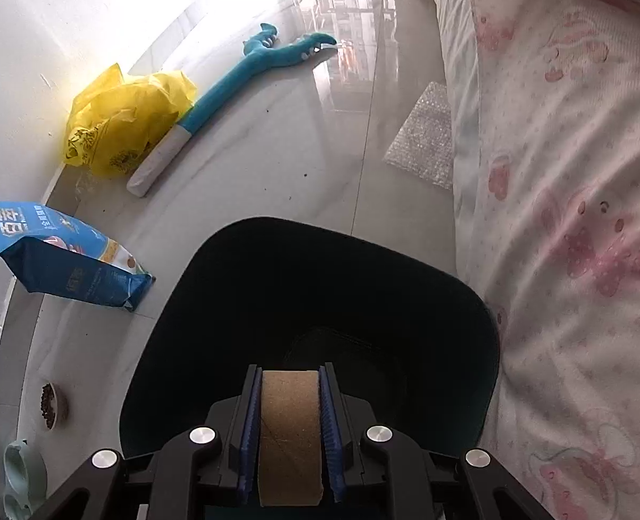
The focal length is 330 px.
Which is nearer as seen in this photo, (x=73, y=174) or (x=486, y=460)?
(x=486, y=460)

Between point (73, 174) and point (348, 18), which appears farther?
point (348, 18)

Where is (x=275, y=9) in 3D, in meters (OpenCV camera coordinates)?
(-0.129, -0.899, 0.908)

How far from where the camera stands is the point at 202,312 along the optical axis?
0.789 feet

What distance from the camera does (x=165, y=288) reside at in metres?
0.54

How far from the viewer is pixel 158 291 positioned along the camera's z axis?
1.778 feet

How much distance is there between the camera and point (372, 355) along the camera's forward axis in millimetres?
430

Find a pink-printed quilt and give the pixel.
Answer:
(599, 226)

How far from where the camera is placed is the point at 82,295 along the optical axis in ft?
1.38

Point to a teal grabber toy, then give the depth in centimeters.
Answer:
(237, 83), 70.5 centimeters

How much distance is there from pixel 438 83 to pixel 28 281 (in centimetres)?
86.2

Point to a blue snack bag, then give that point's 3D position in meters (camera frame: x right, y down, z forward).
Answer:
(57,259), at (-0.367, -0.009, 0.352)

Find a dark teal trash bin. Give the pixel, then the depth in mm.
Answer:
[322, 275], 243 mm

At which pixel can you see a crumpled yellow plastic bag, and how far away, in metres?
[126, 121], 0.565 metres

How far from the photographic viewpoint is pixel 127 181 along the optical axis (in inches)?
26.24

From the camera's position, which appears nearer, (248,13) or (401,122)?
(401,122)

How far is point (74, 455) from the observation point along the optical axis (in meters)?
0.43

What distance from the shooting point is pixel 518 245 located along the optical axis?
14.7cm

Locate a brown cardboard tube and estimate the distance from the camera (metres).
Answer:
(289,436), 0.097 metres

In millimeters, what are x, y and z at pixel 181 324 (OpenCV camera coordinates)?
(-102, 47, 224)

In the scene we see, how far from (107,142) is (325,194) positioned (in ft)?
1.57

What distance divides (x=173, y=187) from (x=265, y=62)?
1.310 ft

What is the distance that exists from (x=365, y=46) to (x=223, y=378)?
0.85 m
